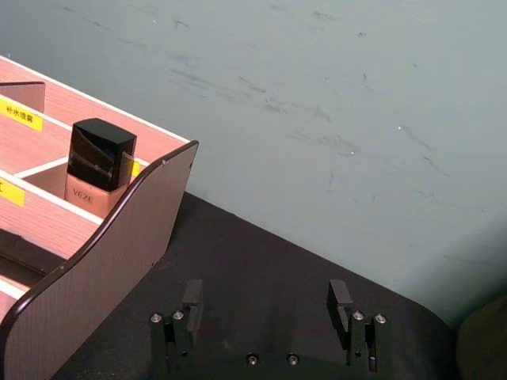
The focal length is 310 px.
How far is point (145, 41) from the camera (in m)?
0.430
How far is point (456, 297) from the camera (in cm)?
44.1
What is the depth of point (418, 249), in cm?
43.1
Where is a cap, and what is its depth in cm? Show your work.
Position in the image: (101, 156)
Endpoints: (96, 186), (106, 122)
Span in pixels = √((106 − 96)² + (186 − 122)²) = 65 px
True span ≈ 4.8 cm
Distance from the camera = focal length × true span ÷ span in pixels = 310 × 4.8 ÷ 65 = 22.9 cm
